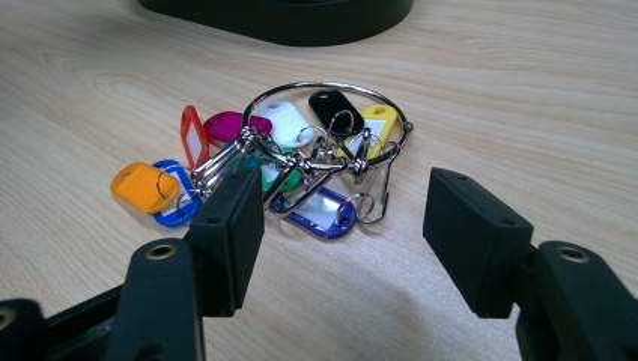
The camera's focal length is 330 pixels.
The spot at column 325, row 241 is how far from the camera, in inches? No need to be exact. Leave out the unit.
5
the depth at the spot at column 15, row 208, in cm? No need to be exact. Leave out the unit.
17
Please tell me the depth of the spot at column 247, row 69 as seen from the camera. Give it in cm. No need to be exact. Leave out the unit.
23
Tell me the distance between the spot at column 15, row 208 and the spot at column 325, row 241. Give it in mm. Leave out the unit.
160
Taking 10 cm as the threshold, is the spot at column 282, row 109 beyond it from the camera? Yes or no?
yes
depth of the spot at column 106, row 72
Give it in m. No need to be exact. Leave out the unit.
0.24
